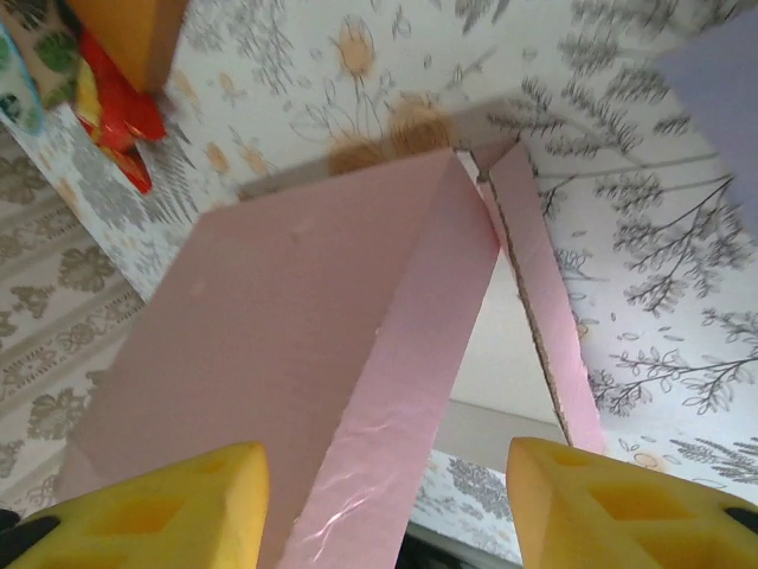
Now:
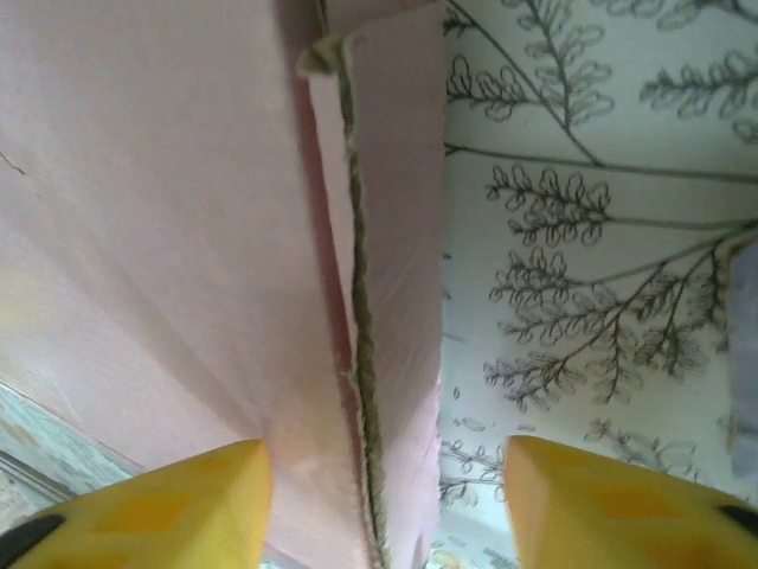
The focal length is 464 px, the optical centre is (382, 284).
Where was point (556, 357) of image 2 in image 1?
[664, 275]
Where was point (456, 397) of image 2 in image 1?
[613, 320]
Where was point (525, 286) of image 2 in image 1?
[631, 238]
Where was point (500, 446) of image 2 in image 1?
[653, 347]
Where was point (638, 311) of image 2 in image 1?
[698, 234]
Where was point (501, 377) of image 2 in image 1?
[637, 297]
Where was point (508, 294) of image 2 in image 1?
[624, 245]
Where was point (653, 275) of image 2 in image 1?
[697, 213]
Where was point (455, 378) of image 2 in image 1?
[609, 307]
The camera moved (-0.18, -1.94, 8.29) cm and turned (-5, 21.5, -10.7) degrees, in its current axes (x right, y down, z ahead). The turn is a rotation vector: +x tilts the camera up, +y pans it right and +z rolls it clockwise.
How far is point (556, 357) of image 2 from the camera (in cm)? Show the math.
Match in image 1: (664, 275)
Lens distortion: small
Corrected for the turn = (664, 275) rotated by (5, -21.5, 10.7) degrees = (464, 269)
Shift in x = 464 − 556 = -92 px
Pixels from centre = 464 − 382 = 82 px
Depth = (focal length × move right − pixels from centre × move ahead) ÷ shift = (464 × (-0.18) − 82 × 8.29) ÷ (-92) = (-83.52 − 679.78) ÷ (-92) = -763.3 ÷ (-92) = 8.3 cm
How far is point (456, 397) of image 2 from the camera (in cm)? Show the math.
Match in image 1: (613, 320)
Lens distortion: small
Corrected for the turn = (613, 320) rotated by (5, -21.5, 10.7) degrees = (417, 300)
Shift in y = 300 − 397 = -97 px
Pixels from centre = 300 − 284 = 16 px
Depth = (focal length × move down − pixels from centre × move ahead) ÷ shift = (464 × (-1.94) − 16 × 8.29) ÷ (-97) = (-900.16 − 132.64) ÷ (-97) = -1032.8 ÷ (-97) = 10.6 cm
